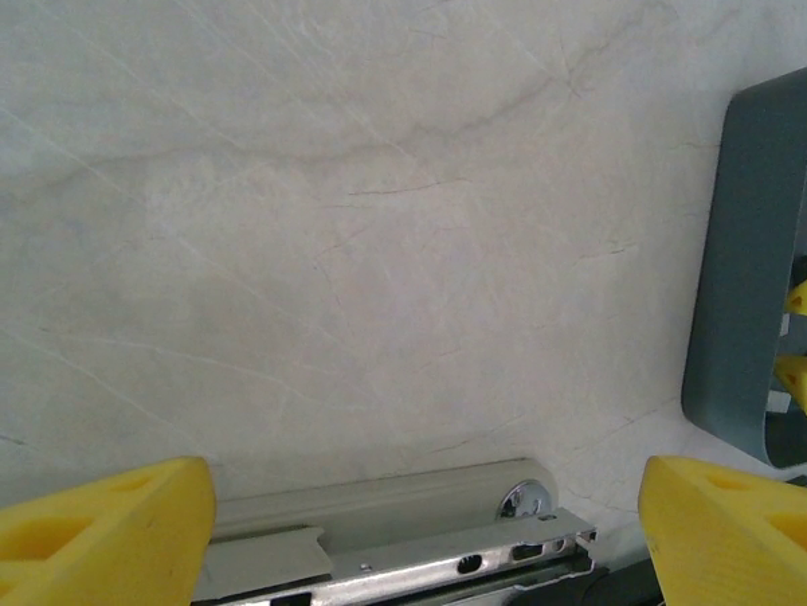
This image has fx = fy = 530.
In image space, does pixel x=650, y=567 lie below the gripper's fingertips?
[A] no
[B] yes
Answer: B
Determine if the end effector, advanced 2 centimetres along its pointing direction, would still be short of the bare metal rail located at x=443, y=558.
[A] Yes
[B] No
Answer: A
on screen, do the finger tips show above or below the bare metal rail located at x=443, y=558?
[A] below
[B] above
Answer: B
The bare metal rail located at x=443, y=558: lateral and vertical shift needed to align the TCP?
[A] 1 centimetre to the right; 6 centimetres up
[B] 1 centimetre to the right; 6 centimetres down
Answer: B
